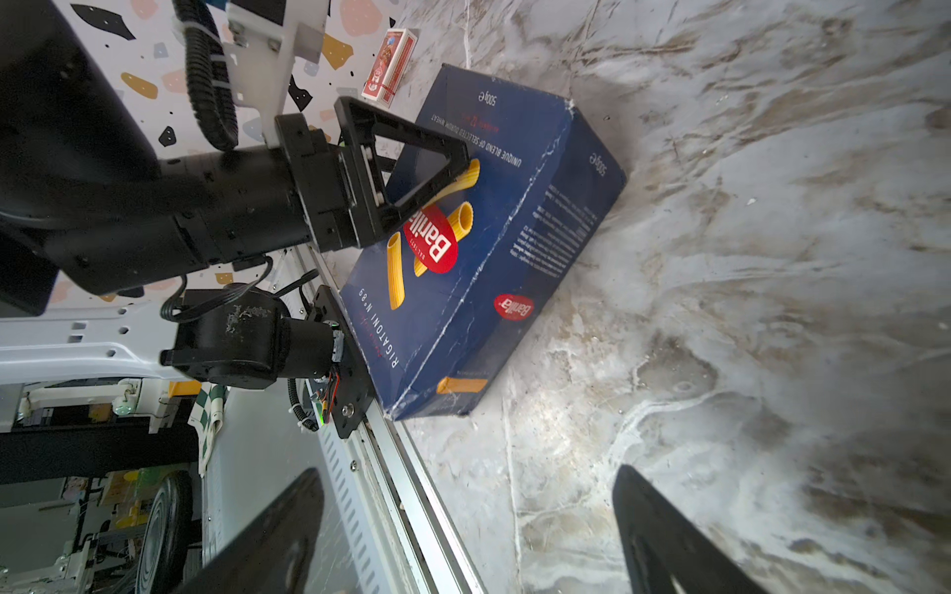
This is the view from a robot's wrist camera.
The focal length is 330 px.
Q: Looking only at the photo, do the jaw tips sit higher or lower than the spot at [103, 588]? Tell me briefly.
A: The jaw tips are higher in the photo.
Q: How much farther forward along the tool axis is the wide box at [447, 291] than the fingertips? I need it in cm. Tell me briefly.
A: Something like 10.9 centimeters.
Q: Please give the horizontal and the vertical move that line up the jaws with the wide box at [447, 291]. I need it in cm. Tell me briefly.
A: Approximately 1.3 centimeters left and 0.4 centimeters up.
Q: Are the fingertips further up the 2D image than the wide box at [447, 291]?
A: No.
